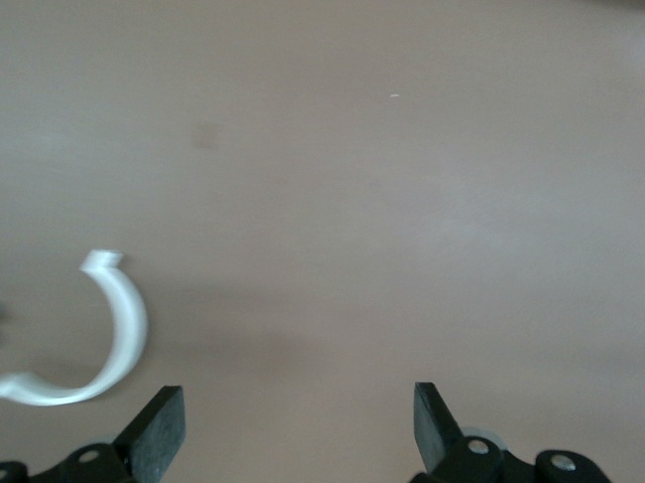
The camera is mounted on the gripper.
How far does the camera sit from the point at (458, 43), in cm? Roughly is fine. 44cm
Distance of the point at (219, 332) from the lens, in cm? Roughly is fine. 44cm
Find the depth of the point at (276, 181). In cm, please. Roughly is fine. 44cm
Now find how far the point at (561, 59) is from the point at (458, 43). In cm, please. Roughly is fine. 12cm
need distance the point at (276, 181) to the point at (570, 103)
In cm, please. Roughly is fine. 35cm
What's the distance from my viewpoint to the point at (570, 103), in cm? Roughly is fine. 45cm
Depth of the point at (303, 193) from the viewer, in cm? Roughly is fine. 44cm
